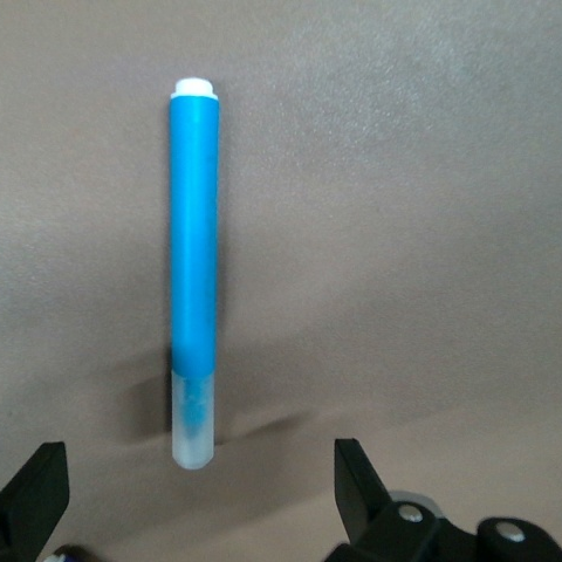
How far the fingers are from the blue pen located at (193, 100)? Close to 11.8 centimeters.
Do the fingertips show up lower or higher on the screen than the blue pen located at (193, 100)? In the photo, the fingertips appear lower than the blue pen located at (193, 100).
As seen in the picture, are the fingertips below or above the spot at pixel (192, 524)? In the picture, the fingertips are above the spot at pixel (192, 524).
